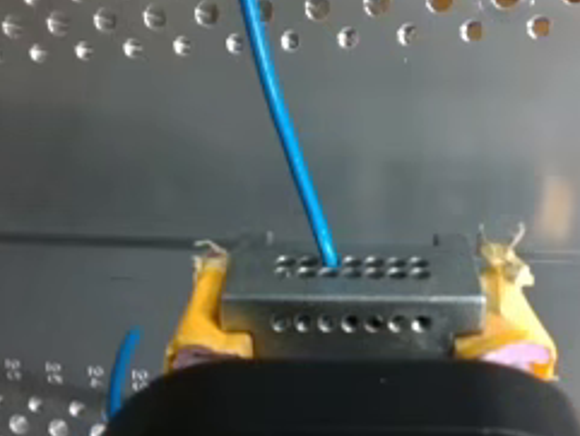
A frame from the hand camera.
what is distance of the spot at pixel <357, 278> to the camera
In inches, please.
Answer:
4.9 in
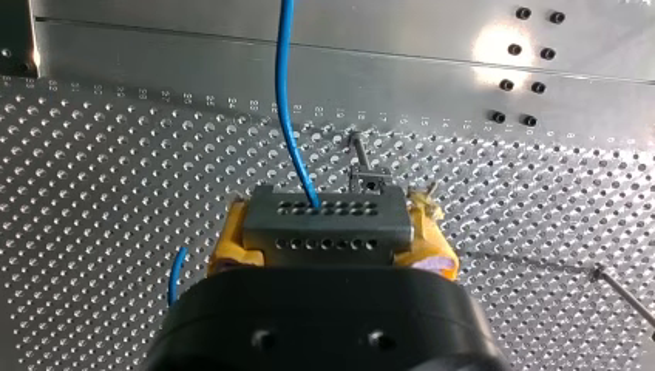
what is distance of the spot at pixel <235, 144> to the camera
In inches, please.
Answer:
18.3 in
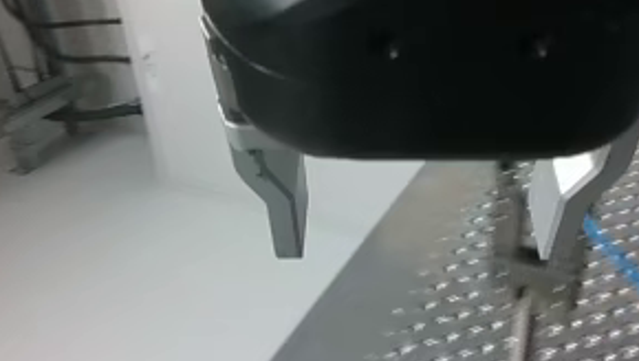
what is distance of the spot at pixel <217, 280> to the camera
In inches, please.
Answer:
59.1 in
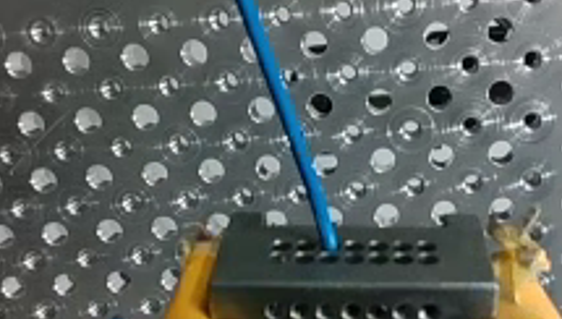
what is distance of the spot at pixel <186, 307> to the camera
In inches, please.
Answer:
4.8 in
